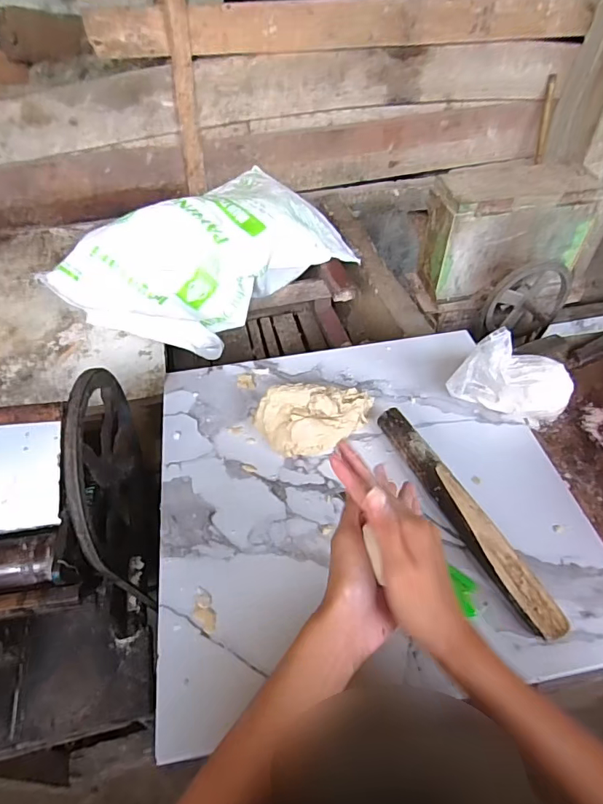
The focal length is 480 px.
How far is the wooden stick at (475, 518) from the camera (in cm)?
54.8
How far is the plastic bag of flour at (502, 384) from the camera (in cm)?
63.1
